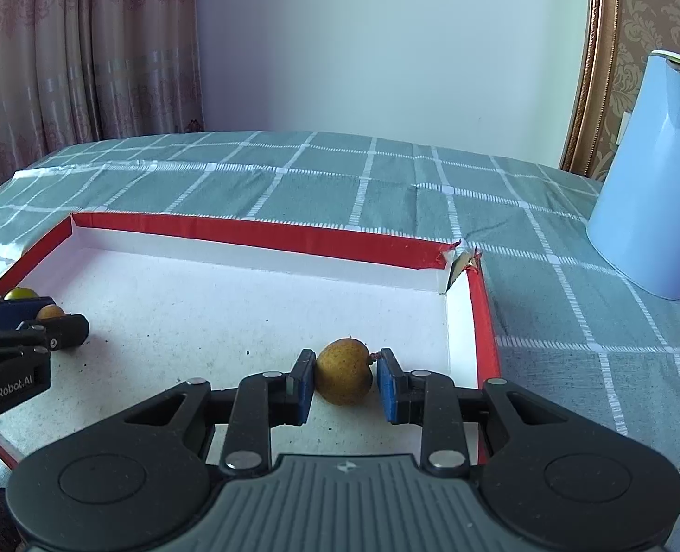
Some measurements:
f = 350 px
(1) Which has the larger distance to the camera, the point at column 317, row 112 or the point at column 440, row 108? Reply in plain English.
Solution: the point at column 317, row 112
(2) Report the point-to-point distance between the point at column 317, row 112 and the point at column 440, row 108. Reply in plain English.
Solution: Looks like 0.388 m.
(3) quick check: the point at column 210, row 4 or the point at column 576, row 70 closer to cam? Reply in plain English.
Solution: I'd say the point at column 576, row 70.
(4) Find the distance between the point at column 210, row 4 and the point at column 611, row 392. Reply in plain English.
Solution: 1.414 m or so.
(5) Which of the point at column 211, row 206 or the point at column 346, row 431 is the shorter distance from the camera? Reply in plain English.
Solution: The point at column 346, row 431 is closest.
